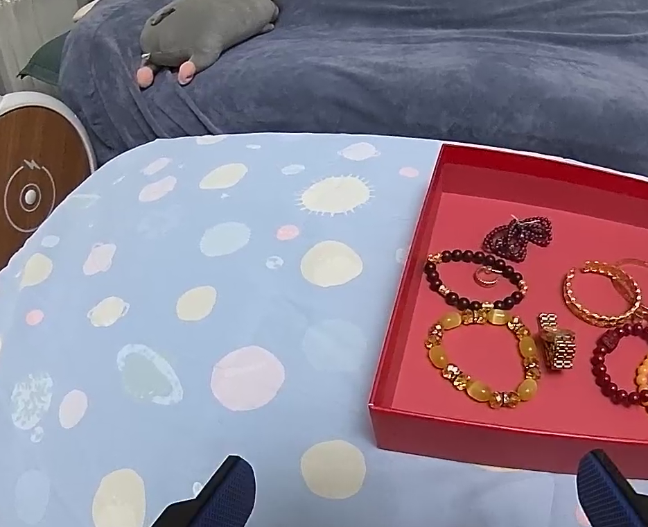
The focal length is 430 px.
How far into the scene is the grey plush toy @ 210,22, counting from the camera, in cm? 94.2 cm
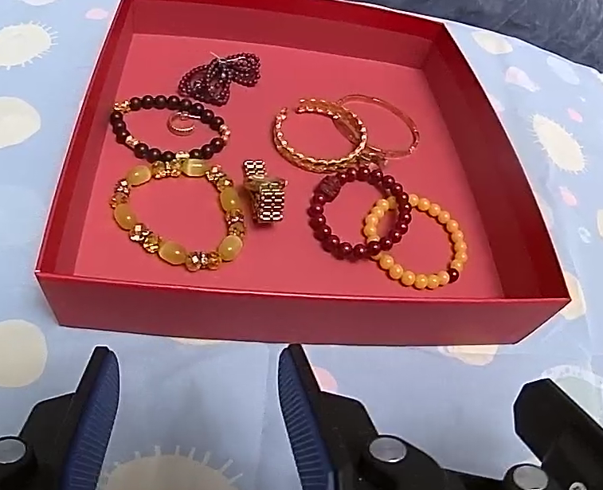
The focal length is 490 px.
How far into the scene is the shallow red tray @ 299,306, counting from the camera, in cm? 18.9 cm
